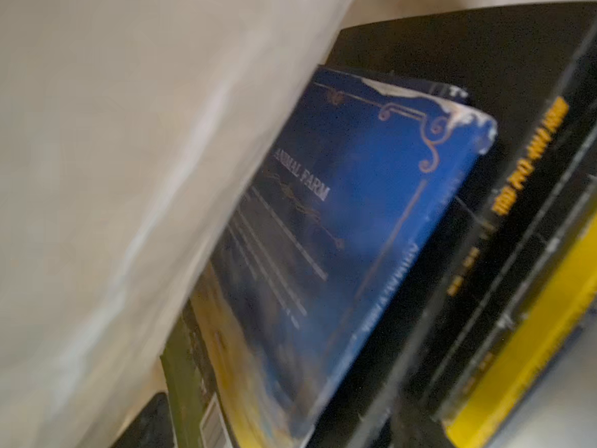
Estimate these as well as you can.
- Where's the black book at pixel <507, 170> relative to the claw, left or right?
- Right, as far as I can tell.
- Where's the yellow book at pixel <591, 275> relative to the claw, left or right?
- Right, as far as I can tell.
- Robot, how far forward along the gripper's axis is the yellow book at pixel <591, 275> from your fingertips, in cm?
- Looks like 2.7 cm.
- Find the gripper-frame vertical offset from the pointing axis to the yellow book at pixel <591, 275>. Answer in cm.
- You'd move 2.3 cm up.
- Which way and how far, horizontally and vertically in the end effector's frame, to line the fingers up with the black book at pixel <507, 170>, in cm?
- Move 7.1 cm right and 5.2 cm up.
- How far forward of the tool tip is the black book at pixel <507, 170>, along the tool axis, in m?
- Approximately 0.038 m.
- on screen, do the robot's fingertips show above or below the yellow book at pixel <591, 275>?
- In the picture, the robot's fingertips are below the yellow book at pixel <591, 275>.
